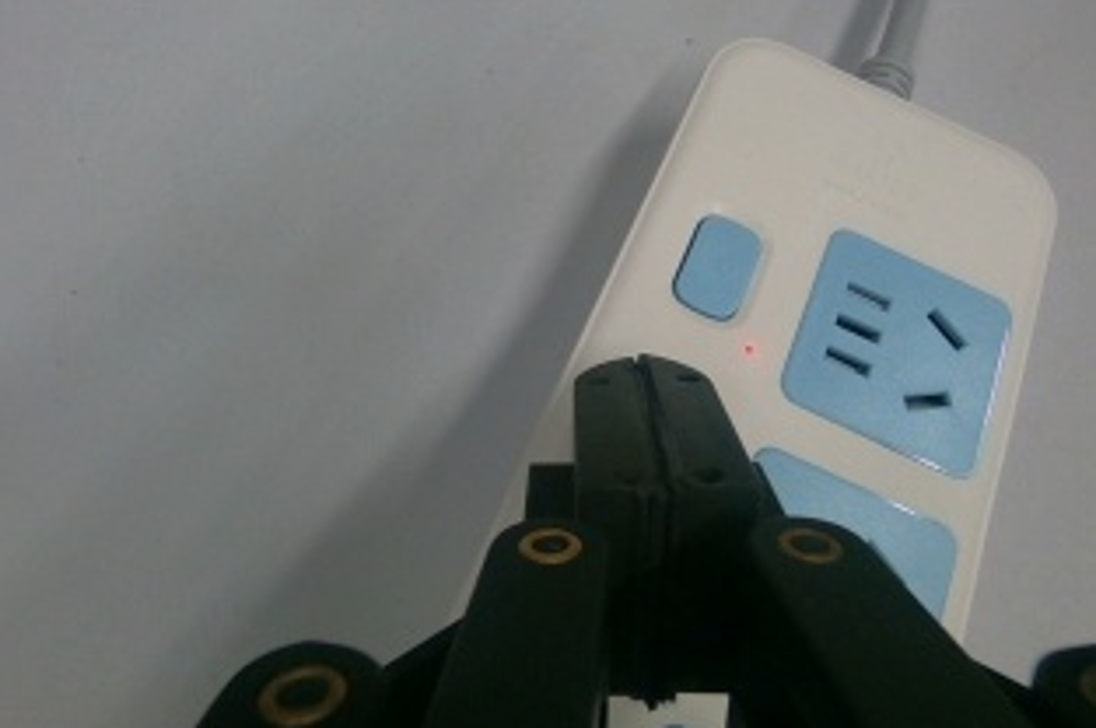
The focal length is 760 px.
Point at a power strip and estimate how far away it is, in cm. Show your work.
Position in the image: (831, 264)
Edges: (609, 278), (1022, 376)
Apparent size = √((1022 − 609)² + (376 − 278)²) = 424 px
True size ≈ 7.1 cm
Depth = focal length × true size ÷ apparent size = 760 × 7.1 ÷ 424 = 12.7 cm
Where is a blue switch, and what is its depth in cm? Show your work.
Position in the image: (712, 278)
Edges: (688, 254), (752, 283)
Apparent size = √((752 − 688)² + (283 − 254)²) = 70 px
True size ≈ 1.2 cm
Depth = focal length × true size ÷ apparent size = 760 × 1.2 ÷ 70 = 13.0 cm
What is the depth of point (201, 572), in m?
0.13
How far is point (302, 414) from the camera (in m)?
0.14
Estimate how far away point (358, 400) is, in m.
0.14
